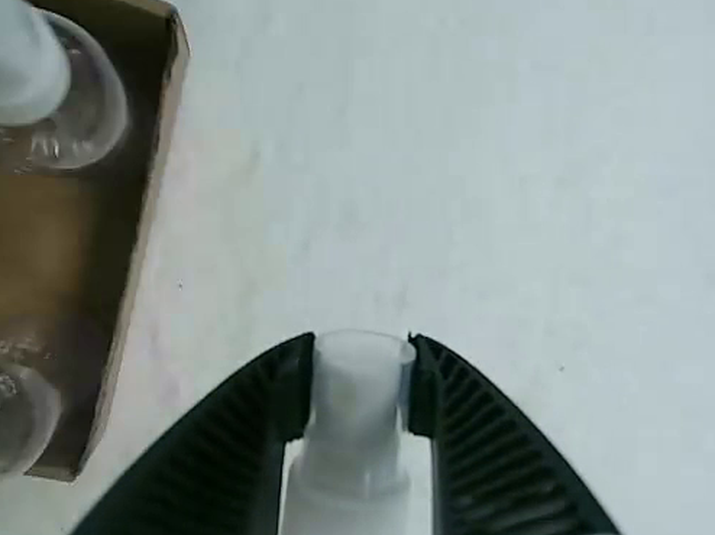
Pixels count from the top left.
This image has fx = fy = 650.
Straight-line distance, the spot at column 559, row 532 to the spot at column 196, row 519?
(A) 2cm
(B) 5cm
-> B
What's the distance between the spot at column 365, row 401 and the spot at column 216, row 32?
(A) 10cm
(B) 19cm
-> B
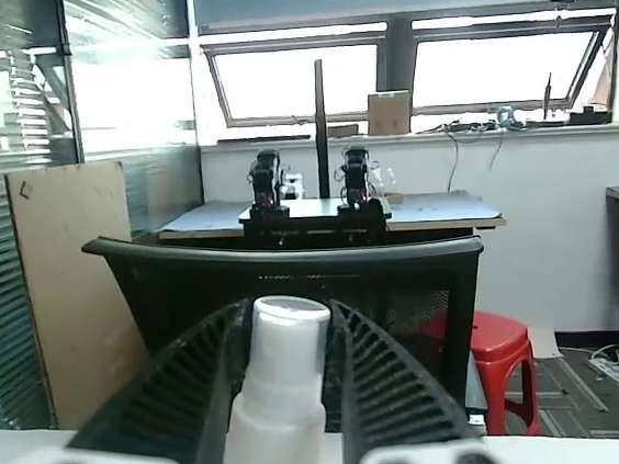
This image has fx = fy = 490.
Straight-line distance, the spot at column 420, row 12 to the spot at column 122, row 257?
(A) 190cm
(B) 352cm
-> A
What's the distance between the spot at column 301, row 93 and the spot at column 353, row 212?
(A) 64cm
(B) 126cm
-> B
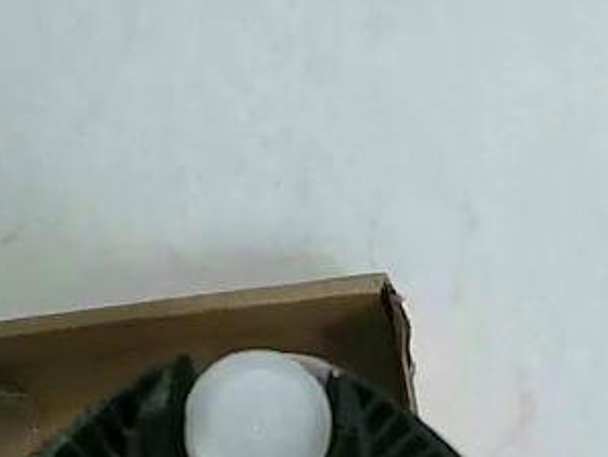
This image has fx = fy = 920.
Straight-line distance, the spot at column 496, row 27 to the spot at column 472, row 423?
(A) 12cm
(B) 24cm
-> A
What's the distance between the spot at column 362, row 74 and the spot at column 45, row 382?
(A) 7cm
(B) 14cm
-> B
